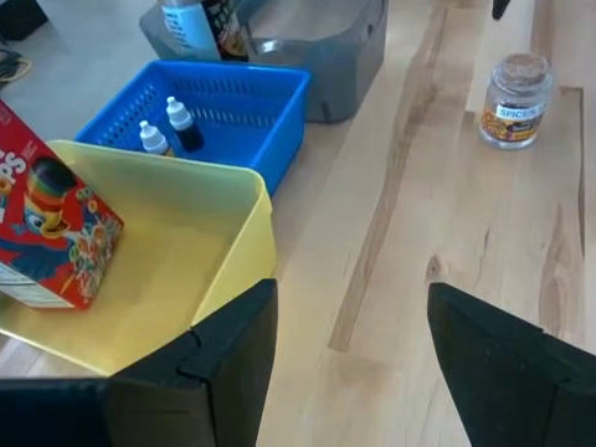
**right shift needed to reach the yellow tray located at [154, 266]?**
no

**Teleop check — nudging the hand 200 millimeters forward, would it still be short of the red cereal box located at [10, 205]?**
no

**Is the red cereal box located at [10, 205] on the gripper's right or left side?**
Going by the photo, left.

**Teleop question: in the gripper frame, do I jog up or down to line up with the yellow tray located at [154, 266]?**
You'd move down.

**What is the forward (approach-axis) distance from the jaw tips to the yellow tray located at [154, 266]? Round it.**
About 0.16 meters.

